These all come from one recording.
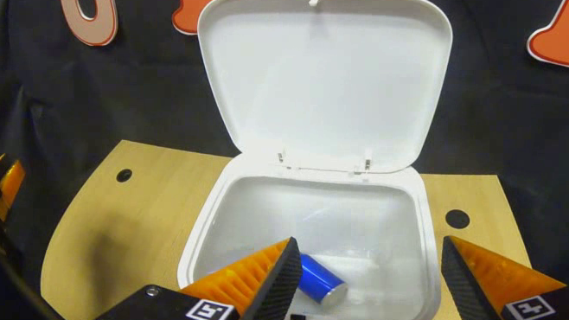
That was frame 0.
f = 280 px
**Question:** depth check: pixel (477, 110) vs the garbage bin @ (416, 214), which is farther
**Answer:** Pixel (477, 110)

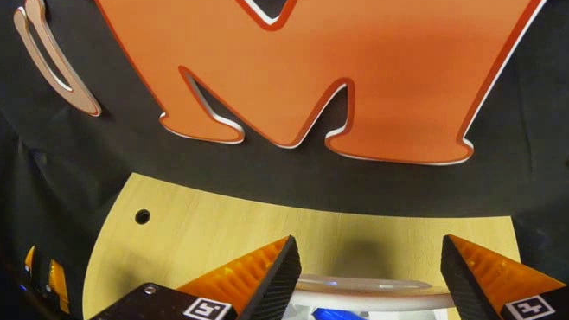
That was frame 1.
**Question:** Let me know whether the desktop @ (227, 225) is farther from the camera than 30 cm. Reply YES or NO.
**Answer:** YES

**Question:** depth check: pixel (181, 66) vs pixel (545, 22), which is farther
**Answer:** Pixel (181, 66)

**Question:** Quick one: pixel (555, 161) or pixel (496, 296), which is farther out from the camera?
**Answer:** Pixel (555, 161)

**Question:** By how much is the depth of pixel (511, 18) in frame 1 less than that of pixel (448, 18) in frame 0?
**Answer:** 14.5 cm

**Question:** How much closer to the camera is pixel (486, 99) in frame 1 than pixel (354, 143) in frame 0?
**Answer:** 9.7 cm

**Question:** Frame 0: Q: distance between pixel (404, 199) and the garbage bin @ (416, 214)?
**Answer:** 3.1 cm

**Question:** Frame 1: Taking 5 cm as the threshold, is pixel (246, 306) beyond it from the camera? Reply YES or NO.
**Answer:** YES

